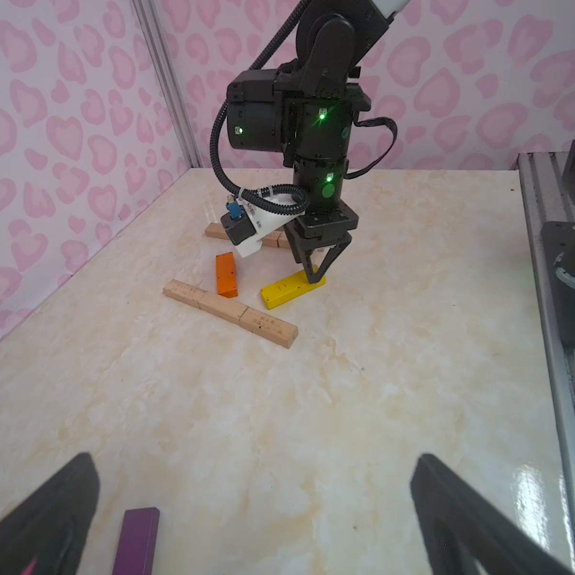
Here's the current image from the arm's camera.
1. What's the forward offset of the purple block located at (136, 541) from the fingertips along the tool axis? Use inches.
3.6 inches
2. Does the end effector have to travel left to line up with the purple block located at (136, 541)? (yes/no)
yes
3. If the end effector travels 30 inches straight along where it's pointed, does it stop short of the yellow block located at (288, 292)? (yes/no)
no
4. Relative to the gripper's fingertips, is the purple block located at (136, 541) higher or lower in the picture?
lower
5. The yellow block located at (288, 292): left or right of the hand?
right
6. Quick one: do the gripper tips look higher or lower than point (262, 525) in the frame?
higher
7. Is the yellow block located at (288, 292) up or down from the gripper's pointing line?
down
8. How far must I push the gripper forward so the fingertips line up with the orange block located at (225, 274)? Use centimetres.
38.9 centimetres
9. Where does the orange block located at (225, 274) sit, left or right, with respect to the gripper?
left
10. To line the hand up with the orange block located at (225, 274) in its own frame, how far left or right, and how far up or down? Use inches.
left by 1.7 inches, down by 4.8 inches
